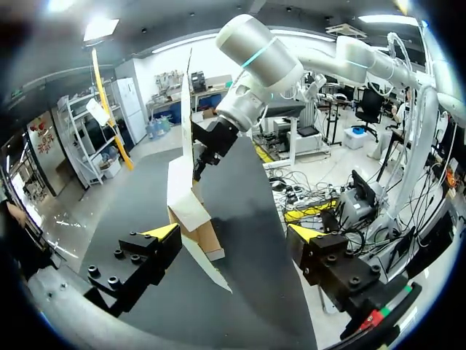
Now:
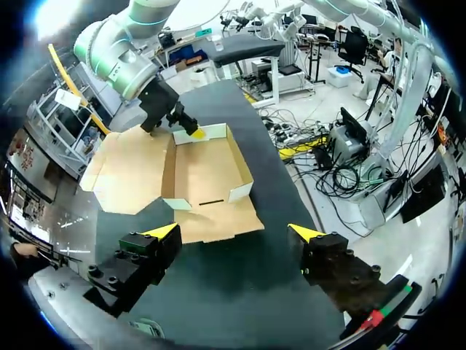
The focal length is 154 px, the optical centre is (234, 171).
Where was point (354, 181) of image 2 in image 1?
[359, 244]
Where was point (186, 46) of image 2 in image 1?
[216, 94]
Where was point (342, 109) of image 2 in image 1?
[353, 171]
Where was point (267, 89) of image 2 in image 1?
[285, 149]
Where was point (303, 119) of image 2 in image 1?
[316, 182]
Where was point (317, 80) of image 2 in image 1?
[334, 142]
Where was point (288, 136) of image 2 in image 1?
[299, 199]
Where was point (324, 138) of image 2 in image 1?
[333, 202]
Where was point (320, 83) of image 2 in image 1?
[336, 145]
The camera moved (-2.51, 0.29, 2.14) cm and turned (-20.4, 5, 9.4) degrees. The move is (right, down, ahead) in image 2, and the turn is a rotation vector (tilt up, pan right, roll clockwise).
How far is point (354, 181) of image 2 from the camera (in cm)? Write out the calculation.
Same point in image 1: (359, 244)
Lens distortion: too large to triangulate
Depth ≈ 87.6 cm
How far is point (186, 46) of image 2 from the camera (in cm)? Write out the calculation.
Same point in image 1: (216, 94)
Lens distortion: too large to triangulate
Depth ≈ 296.8 cm
